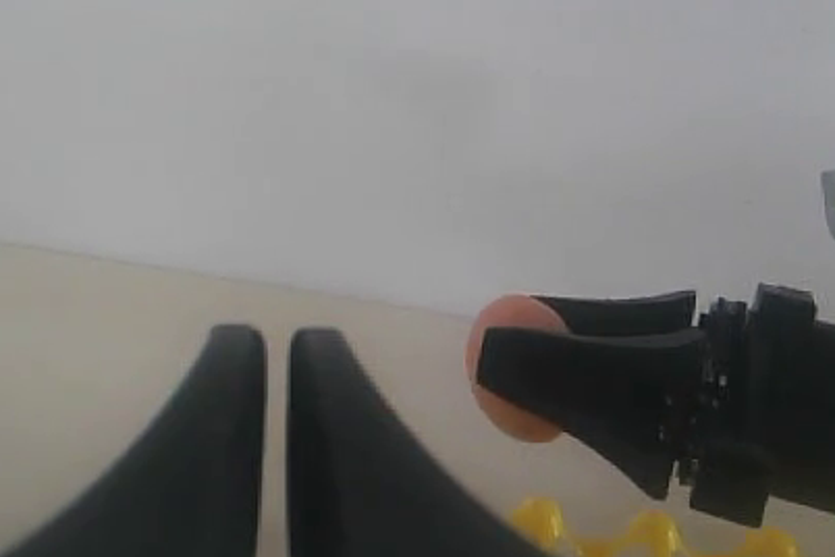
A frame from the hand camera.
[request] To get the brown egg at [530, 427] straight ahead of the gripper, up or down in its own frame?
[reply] It's down.
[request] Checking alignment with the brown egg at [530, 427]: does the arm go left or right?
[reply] Right, no doubt.
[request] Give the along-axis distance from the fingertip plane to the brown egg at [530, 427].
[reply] Estimated 8.2 in.
